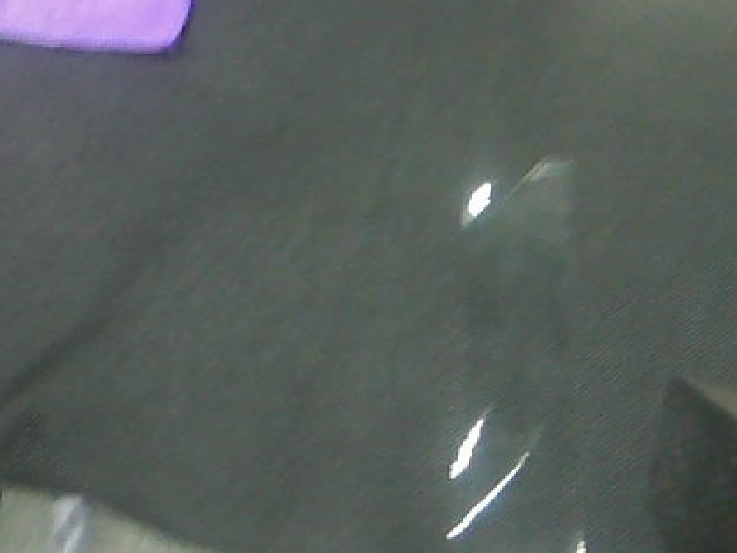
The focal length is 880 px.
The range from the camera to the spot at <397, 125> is 0.405 metres.
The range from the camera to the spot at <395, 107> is 0.409 metres.
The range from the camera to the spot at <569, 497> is 0.346 metres.
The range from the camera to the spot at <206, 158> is 0.394 metres.
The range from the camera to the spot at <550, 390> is 0.361 metres.
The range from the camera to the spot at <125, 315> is 0.364 metres.
